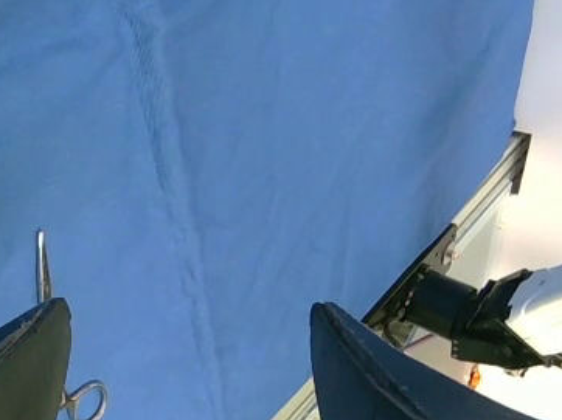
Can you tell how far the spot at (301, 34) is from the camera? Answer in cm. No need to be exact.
Approximately 36 centimetres.
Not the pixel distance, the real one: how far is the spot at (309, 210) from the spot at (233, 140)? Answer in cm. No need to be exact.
Approximately 11 centimetres.
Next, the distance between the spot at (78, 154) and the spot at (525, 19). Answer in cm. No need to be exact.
Approximately 56 centimetres.
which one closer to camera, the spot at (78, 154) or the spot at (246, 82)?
The spot at (78, 154).
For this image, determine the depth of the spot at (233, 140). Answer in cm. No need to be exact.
Approximately 34 centimetres.
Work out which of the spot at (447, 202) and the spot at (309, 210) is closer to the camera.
The spot at (309, 210).
